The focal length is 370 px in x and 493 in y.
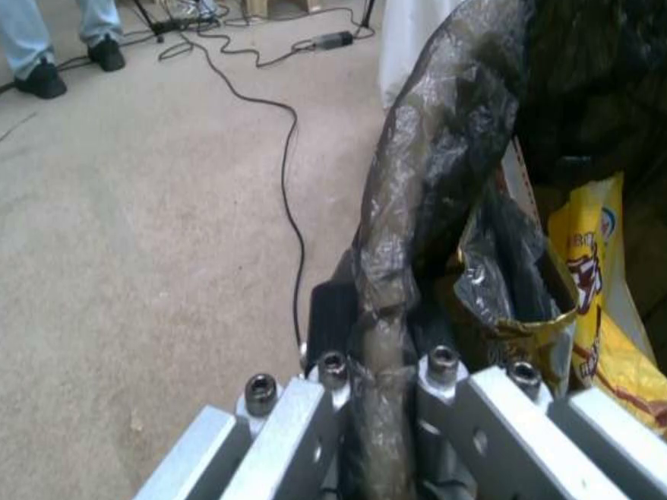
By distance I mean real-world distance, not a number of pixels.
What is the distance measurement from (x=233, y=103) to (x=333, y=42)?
557 millimetres

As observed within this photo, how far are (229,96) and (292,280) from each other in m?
0.74

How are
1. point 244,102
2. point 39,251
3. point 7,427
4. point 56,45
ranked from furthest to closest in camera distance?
point 56,45 → point 244,102 → point 39,251 → point 7,427

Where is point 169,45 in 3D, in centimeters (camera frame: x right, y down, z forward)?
(-69.1, -64.5, 158.1)

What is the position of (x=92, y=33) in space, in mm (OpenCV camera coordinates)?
(-891, -601, 1381)

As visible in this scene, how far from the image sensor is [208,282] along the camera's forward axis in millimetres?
697

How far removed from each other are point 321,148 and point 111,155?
0.57m

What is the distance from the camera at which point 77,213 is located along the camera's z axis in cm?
84.5

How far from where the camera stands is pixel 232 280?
0.70 m

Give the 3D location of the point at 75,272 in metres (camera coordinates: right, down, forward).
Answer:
(-0.504, 0.033, 0.723)

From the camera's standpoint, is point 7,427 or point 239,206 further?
point 239,206

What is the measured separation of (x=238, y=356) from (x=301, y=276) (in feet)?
0.56

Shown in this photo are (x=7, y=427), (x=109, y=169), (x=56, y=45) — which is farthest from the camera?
(x=56, y=45)

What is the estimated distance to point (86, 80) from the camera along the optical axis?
1360 millimetres

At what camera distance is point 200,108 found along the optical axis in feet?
3.92

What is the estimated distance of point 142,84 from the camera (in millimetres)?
1323

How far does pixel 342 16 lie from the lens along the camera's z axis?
180.7 centimetres

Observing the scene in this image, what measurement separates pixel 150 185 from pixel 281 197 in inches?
13.12

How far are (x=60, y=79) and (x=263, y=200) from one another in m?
0.97

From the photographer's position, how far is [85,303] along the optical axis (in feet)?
2.20

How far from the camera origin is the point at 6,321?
0.64 meters

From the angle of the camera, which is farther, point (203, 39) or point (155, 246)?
point (203, 39)

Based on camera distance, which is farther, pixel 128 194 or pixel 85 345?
pixel 128 194
